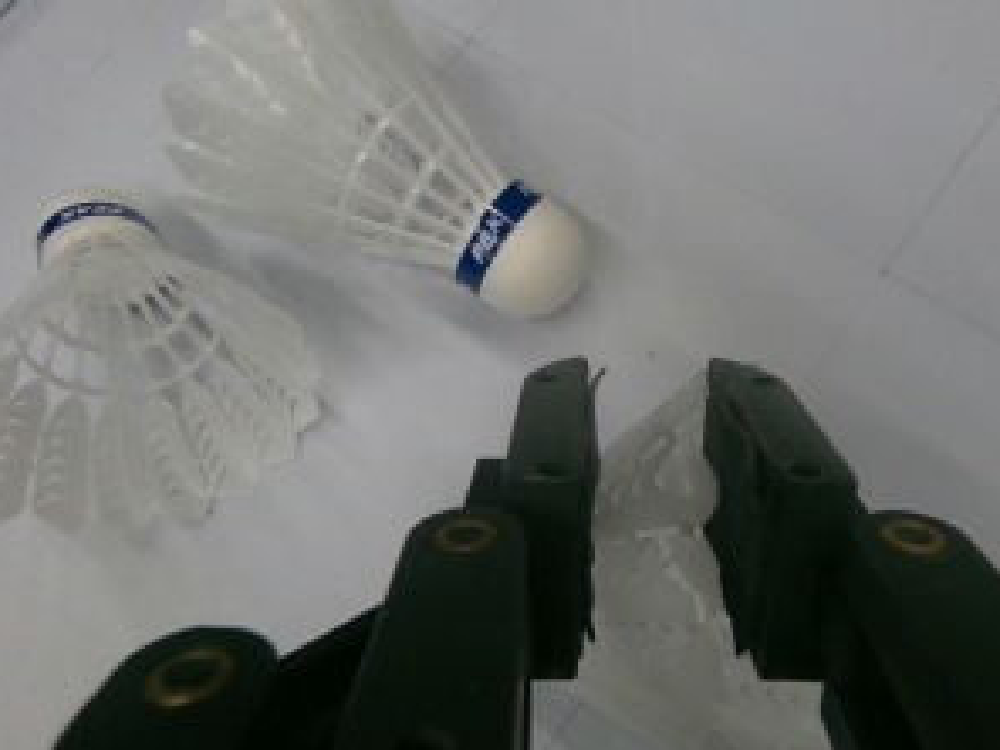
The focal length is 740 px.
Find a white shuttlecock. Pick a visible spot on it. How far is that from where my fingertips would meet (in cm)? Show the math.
Where the fingertips would meet: pixel (648, 447), depth ≈ 11.2 cm
White shuttlecock: pixel (136, 380), depth ≈ 17.6 cm
Forward = object depth - fingertip depth = 17.6 - 11.2 = 6.4 cm
Right of the fingertips ≈ -11.8 cm
Down from the fingertips ≈ -1.3 cm
Straight-line distance = sqrt(forward^2 + right^2 + down^2) = sqrt(6.4^2 + (-11.8)^2 + (-1.3)^2) = 13.5 cm
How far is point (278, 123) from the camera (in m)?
0.134
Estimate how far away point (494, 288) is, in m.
0.150
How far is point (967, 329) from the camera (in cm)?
15.2
